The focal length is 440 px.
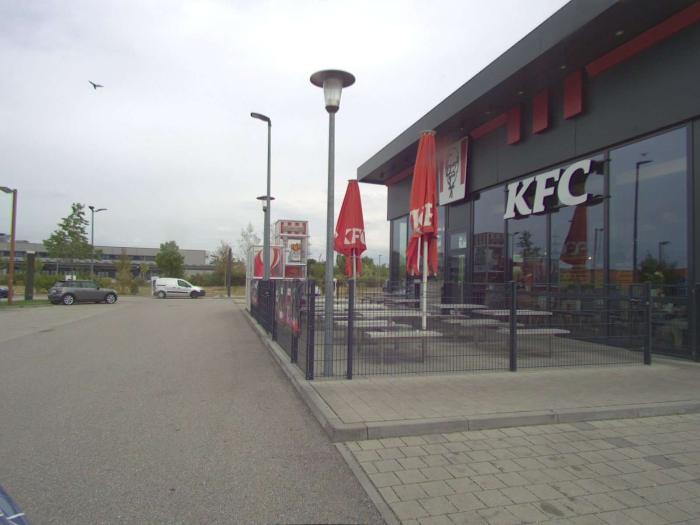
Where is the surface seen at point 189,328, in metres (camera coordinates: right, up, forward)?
(-4.77, -1.90, 12.73)

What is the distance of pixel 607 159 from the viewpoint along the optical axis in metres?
9.50

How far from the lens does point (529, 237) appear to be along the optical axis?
37470 millimetres

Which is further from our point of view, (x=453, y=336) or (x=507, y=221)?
(x=507, y=221)

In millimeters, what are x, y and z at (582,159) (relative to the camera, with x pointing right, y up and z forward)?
(5138, 2215, 9990)

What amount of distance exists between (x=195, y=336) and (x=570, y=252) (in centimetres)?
1247

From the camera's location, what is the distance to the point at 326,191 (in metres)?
5.98

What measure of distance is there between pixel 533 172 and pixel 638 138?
3.12 metres

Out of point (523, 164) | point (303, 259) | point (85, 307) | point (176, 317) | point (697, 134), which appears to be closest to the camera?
point (697, 134)

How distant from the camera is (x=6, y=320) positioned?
1579cm

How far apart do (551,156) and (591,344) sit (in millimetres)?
4453

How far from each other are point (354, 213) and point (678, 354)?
799 centimetres

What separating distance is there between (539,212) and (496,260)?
32.9 ft

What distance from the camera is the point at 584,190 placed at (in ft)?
33.5

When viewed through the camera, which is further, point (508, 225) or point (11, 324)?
point (11, 324)

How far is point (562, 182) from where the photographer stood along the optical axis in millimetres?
10425

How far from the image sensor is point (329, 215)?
5.93 meters

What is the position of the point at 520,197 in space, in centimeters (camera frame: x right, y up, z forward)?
(450, 167, 1185)

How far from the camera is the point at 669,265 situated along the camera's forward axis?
135 ft

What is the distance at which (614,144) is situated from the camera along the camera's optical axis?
935 centimetres

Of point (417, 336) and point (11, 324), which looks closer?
point (417, 336)

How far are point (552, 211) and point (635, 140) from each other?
8.50 feet

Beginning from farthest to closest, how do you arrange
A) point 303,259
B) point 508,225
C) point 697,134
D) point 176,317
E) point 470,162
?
point 303,259 → point 176,317 → point 470,162 → point 508,225 → point 697,134
